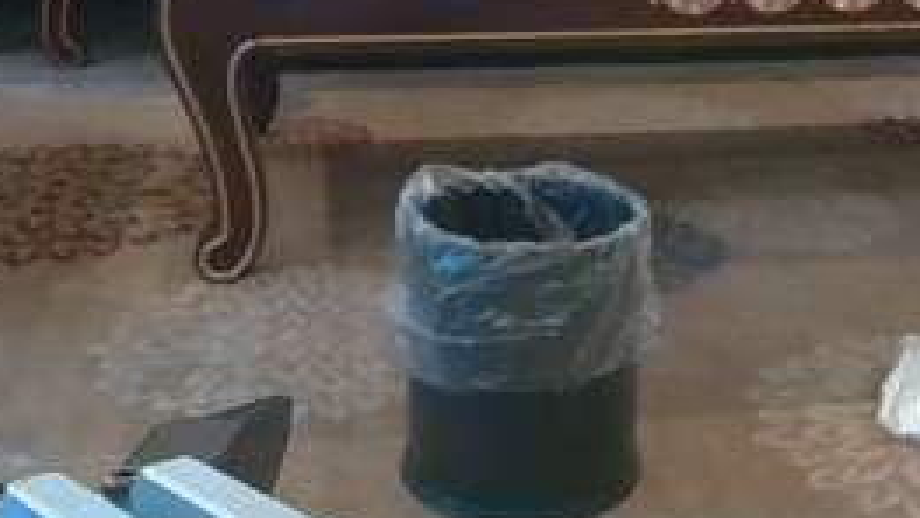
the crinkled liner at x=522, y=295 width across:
21.9 cm.
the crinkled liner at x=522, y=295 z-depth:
117.1 cm.
